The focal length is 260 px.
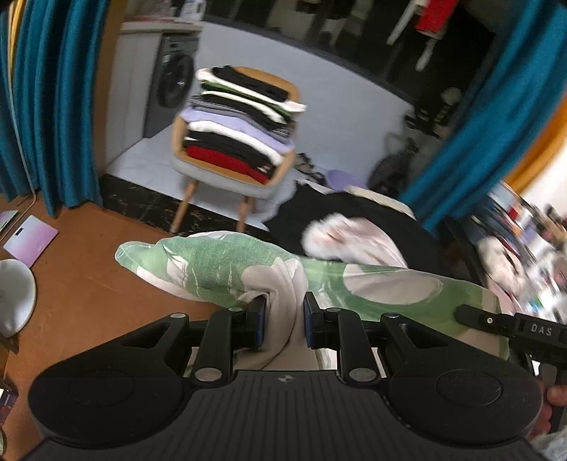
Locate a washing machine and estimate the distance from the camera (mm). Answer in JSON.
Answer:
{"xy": [173, 78], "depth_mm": 1694}

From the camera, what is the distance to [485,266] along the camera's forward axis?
0.754 m

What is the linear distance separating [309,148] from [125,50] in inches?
68.55

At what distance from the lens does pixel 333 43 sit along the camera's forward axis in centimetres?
171.4

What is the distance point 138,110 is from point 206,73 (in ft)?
3.120

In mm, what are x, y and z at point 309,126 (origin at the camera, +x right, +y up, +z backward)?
(212, 954, -2178)

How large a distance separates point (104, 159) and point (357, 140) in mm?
2023

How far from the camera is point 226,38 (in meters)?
1.680

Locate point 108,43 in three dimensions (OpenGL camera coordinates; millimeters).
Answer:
(-804, 869, -745)

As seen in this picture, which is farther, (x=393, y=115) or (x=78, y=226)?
(x=393, y=115)

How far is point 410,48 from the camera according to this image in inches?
63.22

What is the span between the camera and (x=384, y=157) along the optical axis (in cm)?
225.5

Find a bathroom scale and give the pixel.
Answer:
(29, 239)

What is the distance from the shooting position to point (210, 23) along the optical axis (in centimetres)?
158.4

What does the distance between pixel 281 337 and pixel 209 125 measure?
39.92 inches

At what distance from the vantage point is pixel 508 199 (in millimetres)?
951

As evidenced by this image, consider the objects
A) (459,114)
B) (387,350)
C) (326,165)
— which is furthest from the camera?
(326,165)

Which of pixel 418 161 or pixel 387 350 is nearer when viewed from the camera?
pixel 387 350

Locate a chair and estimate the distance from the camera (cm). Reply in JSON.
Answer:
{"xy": [231, 178], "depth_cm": 108.2}

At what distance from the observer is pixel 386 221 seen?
82.3cm
